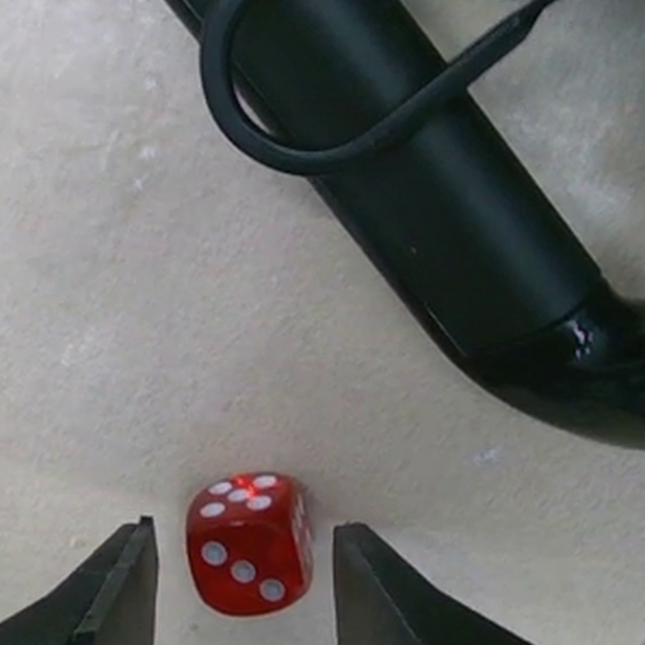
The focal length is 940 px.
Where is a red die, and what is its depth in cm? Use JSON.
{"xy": [245, 520], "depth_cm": 14.7}
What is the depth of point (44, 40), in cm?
14.6
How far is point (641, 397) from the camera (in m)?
0.120
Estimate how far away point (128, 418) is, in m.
0.162
